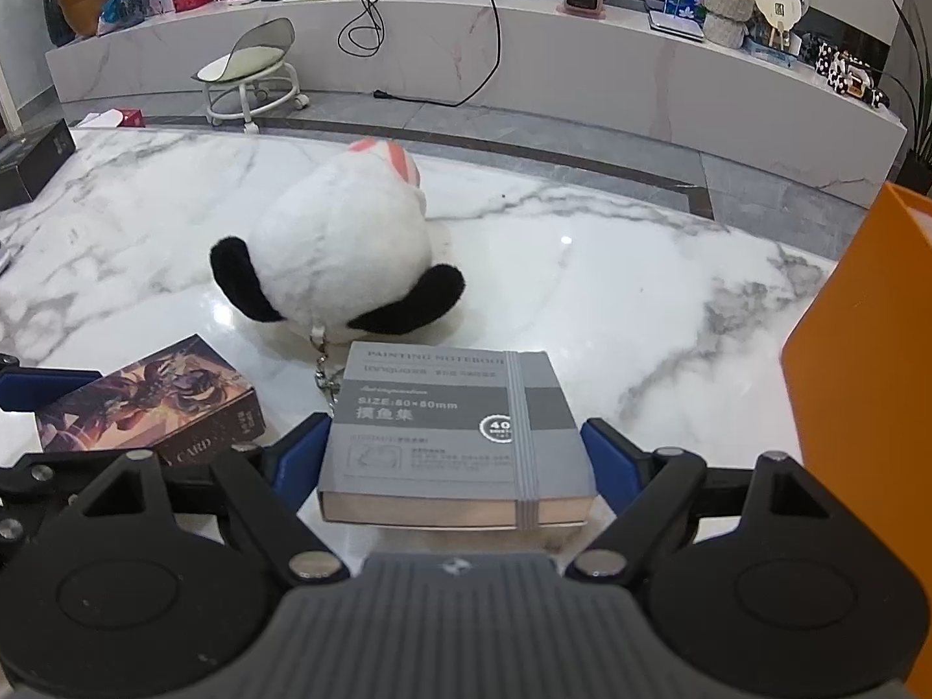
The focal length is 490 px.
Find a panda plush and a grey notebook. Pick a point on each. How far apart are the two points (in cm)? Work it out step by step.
Panda plush: pixel (336, 260), depth ≈ 18.9 cm
Grey notebook: pixel (440, 438), depth ≈ 13.3 cm
Difference across the image ≈ 7.1 cm
Depth difference = 18.9 - 13.3 = 5.6 cm
Distance = √(difference across the image² + depth difference²) = √(7.1² + 5.6²) = 9.0 cm
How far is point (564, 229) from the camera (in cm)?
29.1
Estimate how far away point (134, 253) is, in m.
0.28
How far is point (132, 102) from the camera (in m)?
1.51
